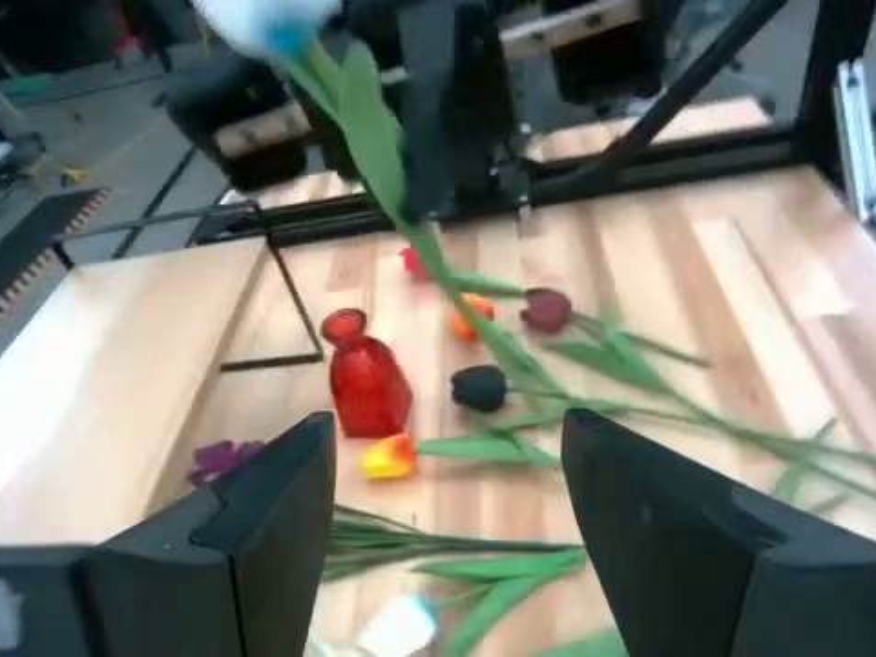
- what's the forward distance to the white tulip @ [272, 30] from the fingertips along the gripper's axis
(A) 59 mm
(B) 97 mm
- (A) 59 mm
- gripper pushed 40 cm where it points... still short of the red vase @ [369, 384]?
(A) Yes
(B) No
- (B) No
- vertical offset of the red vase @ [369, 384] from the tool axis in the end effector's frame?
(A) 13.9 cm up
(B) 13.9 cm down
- (B) 13.9 cm down
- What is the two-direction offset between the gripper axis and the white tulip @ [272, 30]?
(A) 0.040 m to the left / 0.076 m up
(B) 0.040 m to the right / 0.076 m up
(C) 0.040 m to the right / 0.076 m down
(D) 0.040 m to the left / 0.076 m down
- (A) 0.040 m to the left / 0.076 m up
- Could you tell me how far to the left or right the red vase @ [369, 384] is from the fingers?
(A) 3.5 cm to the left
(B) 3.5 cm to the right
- (A) 3.5 cm to the left
